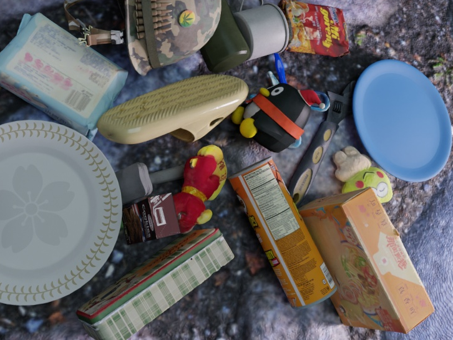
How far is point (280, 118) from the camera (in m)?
0.841
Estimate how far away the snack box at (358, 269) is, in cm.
85.5
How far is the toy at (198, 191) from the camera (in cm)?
82.4
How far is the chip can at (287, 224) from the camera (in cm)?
86.0
